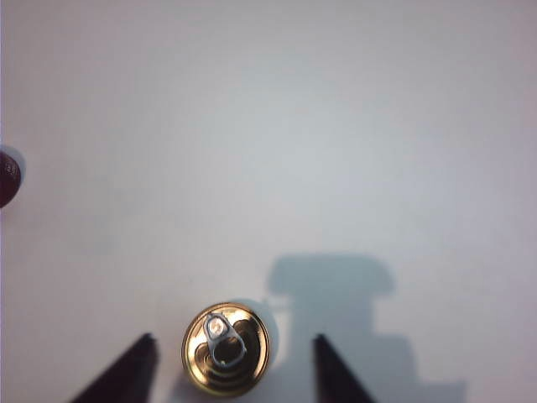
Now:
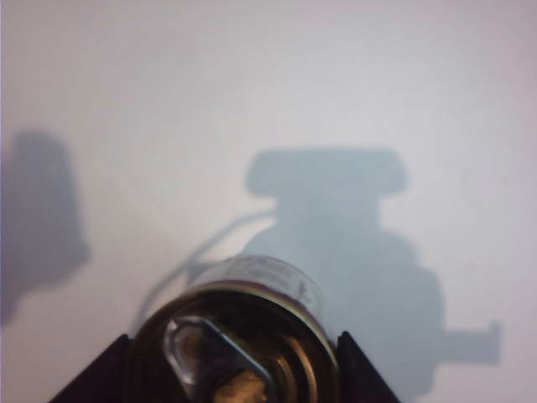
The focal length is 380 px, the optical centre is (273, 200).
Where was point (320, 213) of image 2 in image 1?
[34, 118]
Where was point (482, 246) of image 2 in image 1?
[130, 109]
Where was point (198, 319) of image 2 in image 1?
moved
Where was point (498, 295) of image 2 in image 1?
[142, 131]
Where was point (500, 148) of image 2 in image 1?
[135, 58]
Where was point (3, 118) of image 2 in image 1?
out of view
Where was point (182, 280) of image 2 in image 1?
out of view
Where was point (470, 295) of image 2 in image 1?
[126, 136]
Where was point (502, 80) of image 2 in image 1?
[132, 26]
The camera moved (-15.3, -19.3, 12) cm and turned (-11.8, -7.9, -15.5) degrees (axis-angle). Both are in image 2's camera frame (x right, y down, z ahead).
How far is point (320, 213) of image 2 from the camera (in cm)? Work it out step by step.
In image 1: (34, 118)
Lens distortion: small
With the camera's turn undone = (34, 118) rotated by (11.8, 7.9, 15.5) degrees = (126, -16)
Disparity in y = -16 - 213 = -229 px
Pixels from centre = -16 - 200 = -216 px
Depth = (focal length · move down - pixels from centre · move ahead) / disparity = (380 · (-19.3) - (-216) · 12) / (-229) = (-7334 - (-2592)) / (-229) = -4742 / (-229) = 20.7 cm
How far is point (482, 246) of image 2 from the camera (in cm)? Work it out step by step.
In image 1: (130, 109)
Lens distortion: small
With the camera's turn undone = (130, 109) rotated by (11.8, 7.9, 15.5) degrees = (219, -4)
Disparity in x = 219 - 482 = -263 px
Pixels from centre = 219 - 273 = -54 px
Depth = (focal length · move right - pixels from centre · move ahead) / disparity = (380 · (-15.3) - (-54) · 12) / (-263) = (-5814 - (-648)) / (-263) = -5166 / (-263) = 19.6 cm
